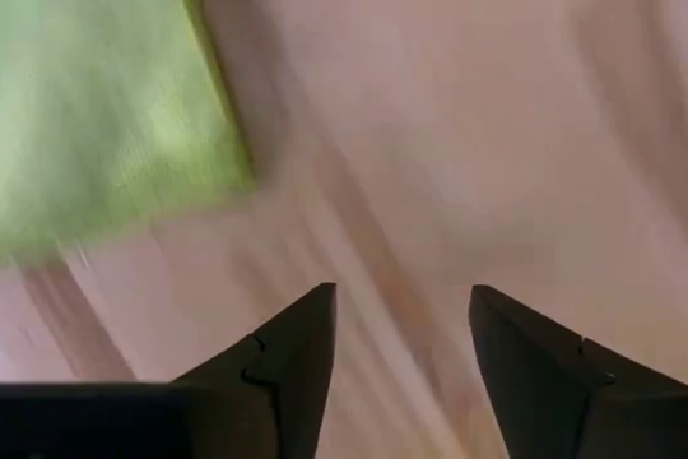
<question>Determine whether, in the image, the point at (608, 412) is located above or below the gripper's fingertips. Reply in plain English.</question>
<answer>In the image, the point at (608, 412) is below the gripper's fingertips.</answer>
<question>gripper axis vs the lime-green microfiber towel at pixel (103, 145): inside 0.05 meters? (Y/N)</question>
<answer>N</answer>
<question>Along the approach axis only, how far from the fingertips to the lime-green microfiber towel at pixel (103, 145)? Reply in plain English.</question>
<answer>The approach-axis offset between the TCP and the lime-green microfiber towel at pixel (103, 145) is 1.2 inches.</answer>
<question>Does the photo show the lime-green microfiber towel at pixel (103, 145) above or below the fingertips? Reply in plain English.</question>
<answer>In the photo, the lime-green microfiber towel at pixel (103, 145) is above the fingertips.</answer>
